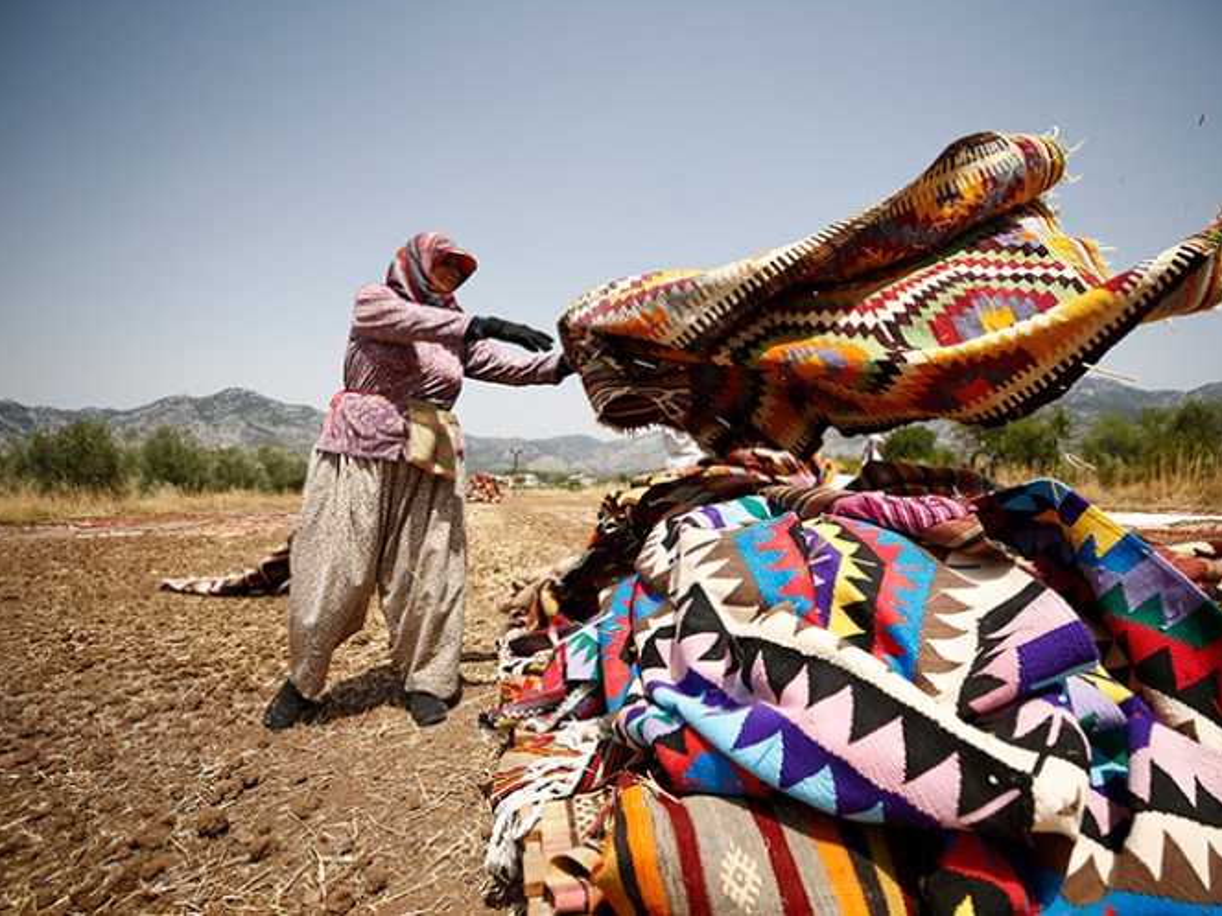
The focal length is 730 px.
(1) The baggy patterned trousers width?
Solution: Approximately 57 cm
(2) Before the grasp: does the woman fit within a 27 cm grip aperture? Write 1 for yes and 0 for no.
Solution: 0
(3) Check the length of the black glove at (509, 332).
Solution: Approximately 26 cm
(4) What's the end-to-end length of the woman?
Solution: Approximately 171 cm
